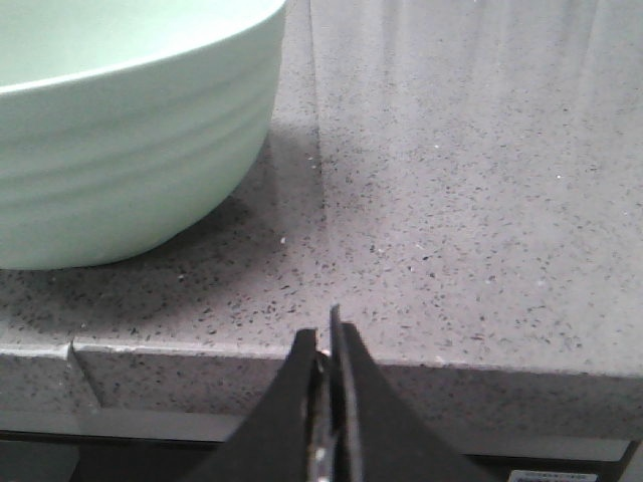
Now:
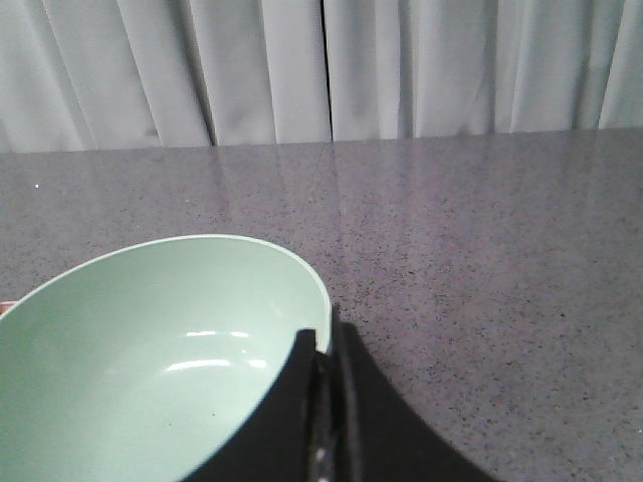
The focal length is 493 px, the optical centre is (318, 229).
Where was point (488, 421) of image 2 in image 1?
[477, 188]
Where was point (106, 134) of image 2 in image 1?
out of view
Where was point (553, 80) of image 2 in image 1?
out of view
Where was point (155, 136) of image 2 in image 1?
out of view
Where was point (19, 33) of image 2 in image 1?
out of view
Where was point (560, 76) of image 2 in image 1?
out of view
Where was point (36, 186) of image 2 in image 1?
out of view
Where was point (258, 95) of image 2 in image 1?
out of view
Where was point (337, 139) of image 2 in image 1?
out of view
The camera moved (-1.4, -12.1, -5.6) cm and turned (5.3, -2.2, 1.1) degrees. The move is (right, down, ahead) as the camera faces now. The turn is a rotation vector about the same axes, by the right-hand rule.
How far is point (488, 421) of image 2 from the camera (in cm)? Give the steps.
Same point in image 1: (477, 188)
Lens distortion: small
Corrected for the turn = (477, 188) rotated by (-5.3, 2.2, -1.1) degrees = (497, 230)
Disparity in y = 230 - 421 = -191 px
Pixels from centre = 230 - 229 = 1 px
Depth = (focal length * move down - pixels from centre * move ahead) / disparity = (493 * (-12.1) - 1 * (-5.6)) / (-191) = (-5965.3 - (-5.6)) / (-191) = -5959.7 / (-191) = 31.2 cm
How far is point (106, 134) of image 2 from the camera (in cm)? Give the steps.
Same point in image 1: out of view, so can't triangulate
Estimated depth ~ 81.0 cm
